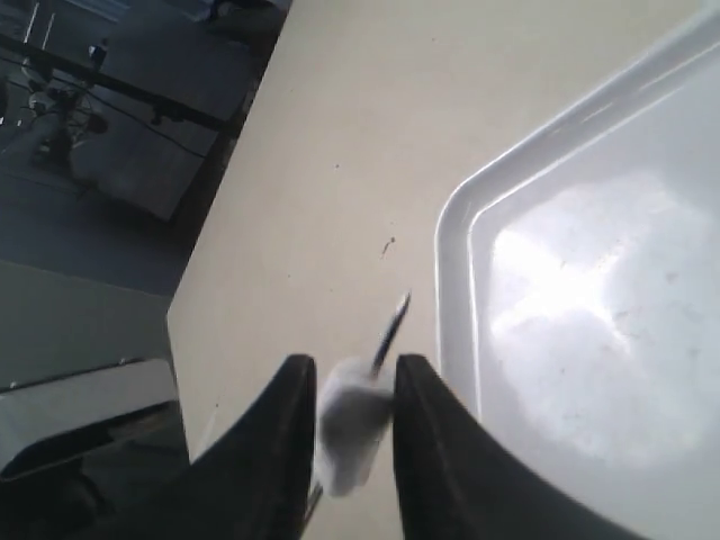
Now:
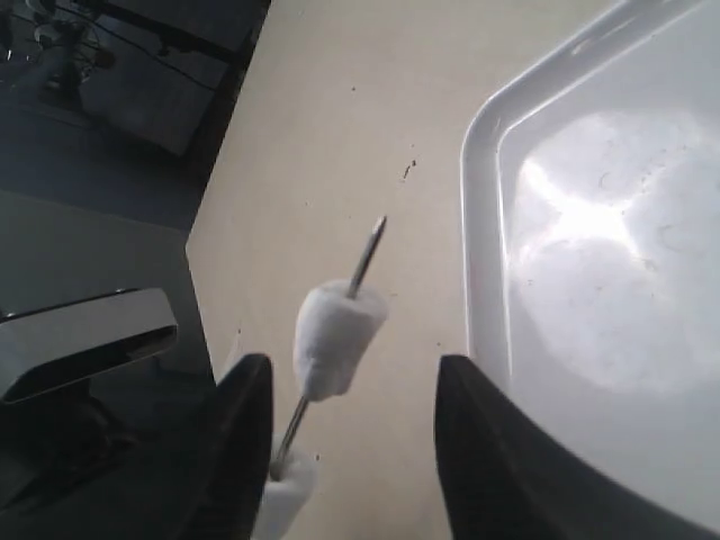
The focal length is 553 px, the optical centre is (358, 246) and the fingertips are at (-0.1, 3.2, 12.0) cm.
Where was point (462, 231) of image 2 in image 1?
[437, 310]
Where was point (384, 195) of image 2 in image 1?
[364, 270]
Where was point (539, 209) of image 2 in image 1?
[507, 292]
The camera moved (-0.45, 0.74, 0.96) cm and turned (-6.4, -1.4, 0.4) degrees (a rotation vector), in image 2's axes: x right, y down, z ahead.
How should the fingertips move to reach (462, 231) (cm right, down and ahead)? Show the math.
Same point in image 1: (437, 310)
Lens distortion: small
Without the rotation = (437, 310) rotated by (6.4, 1.4, -0.4) degrees = (451, 247)
Parallax in y = 247 - 231 = 16 px
Pixels from centre = 247 - 246 = 1 px
Depth = (focal length × move down - pixels from centre × move ahead) / parallax = (553 × 0.74 - 1 × 0.96) / 16 = (409.22 - 0.96) / 16 = 408.26 / 16 = 25.5 cm
Right of the camera = (x - centre x) × depth / focal length = (462 - 358) × 25.5 / 553 = 4.8 cm
Down from the camera = (y - centre y) × depth / focal length = (231 - 246) × 25.5 / 553 = -0.7 cm
Offset = (right, down, depth) - fingertips = (4.8, -0.7, 25.5) - (-0.1, 3.2, 12.0) = (4.9, -3.9, 13.5) cm
Between the fingers? no
